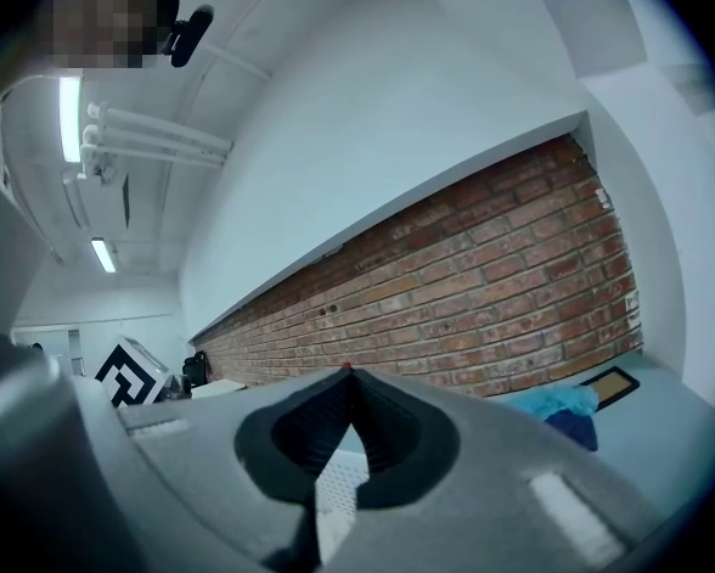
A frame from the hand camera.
- true distance the spot at (279, 258) to the spot at (224, 125): 69.8 inches.
- camera depth of the spot at (472, 343): 20.0 inches.
- the spot at (220, 236) observed depth: 49.0 inches.
- the spot at (224, 125) depth from viewpoint: 46.2 inches.
- the spot at (279, 258) distance from lens: 30.7 inches.
- range to the spot at (400, 259): 24.4 inches.
